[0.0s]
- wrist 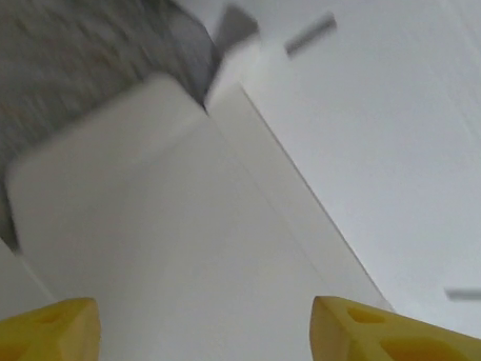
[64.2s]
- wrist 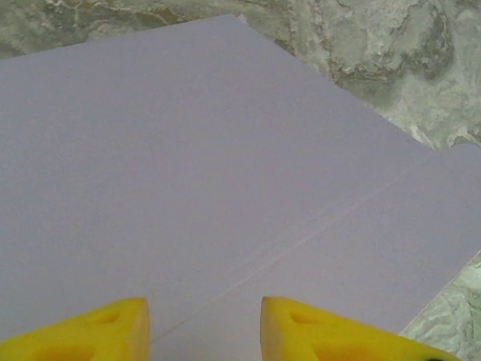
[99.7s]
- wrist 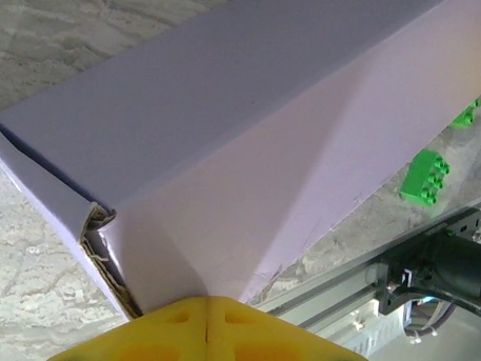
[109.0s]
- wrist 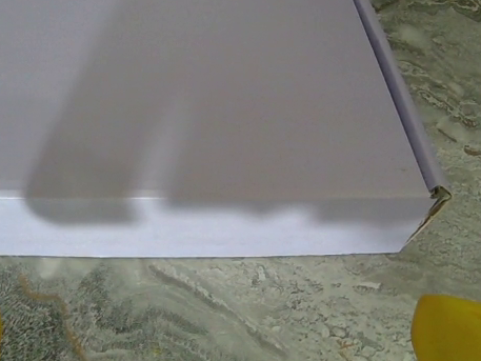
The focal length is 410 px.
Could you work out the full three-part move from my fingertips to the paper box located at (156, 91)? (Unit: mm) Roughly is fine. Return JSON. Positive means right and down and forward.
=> {"right_mm": -19, "down_mm": -28, "forward_mm": 92}
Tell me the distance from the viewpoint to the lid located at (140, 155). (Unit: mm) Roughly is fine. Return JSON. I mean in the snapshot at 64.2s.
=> {"result_mm": 160}
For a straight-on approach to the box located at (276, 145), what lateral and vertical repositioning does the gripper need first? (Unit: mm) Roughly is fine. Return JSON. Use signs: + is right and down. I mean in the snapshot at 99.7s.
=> {"right_mm": 17, "down_mm": -35}
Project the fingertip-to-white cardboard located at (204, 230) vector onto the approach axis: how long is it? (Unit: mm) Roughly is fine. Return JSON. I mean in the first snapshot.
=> {"result_mm": 138}
